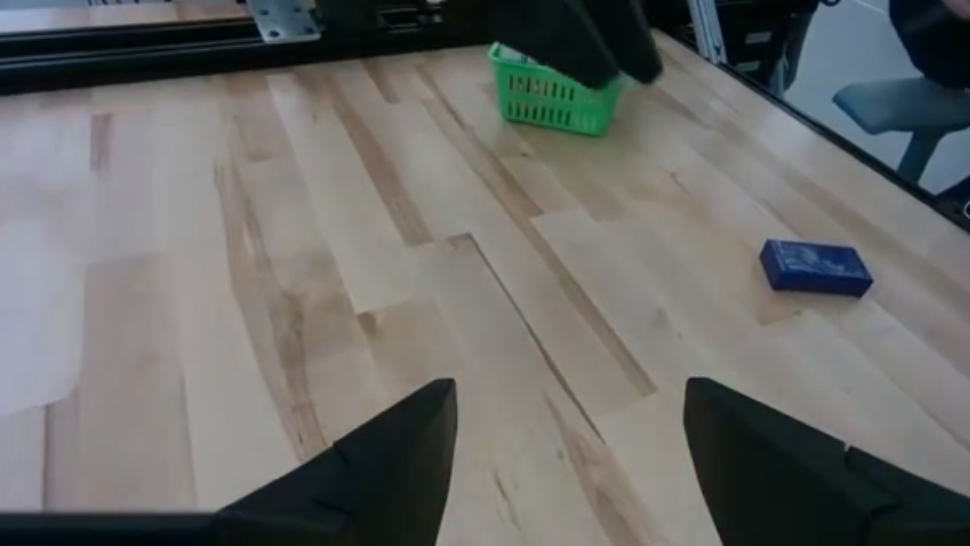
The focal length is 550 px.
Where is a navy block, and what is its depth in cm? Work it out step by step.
Pixel: (817, 266)
Opposite edges: (763, 263), (870, 273)
Size in pixels = sqrt((870 - 763)^2 + (273 - 263)^2) = 107 px
Physical size: about 6.6 cm
Depth = focal length * physical size / size in pixels = 550 * 6.6 / 107 = 33.9 cm
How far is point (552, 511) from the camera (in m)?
0.24
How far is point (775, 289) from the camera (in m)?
0.35
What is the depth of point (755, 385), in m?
0.30
